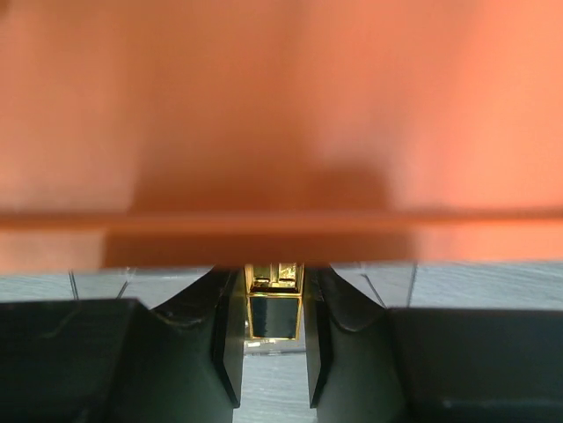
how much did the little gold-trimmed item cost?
can't tell that from a photo
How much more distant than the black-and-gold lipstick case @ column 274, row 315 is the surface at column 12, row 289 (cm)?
7.9
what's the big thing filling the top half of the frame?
a smooth, glossy orange surface
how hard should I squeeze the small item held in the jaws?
gently, just enough that it doesn't slip or get scratched
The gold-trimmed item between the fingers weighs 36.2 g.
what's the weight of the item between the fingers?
36.2 g
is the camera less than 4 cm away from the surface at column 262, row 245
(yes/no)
no
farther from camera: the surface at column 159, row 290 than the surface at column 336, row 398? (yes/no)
yes
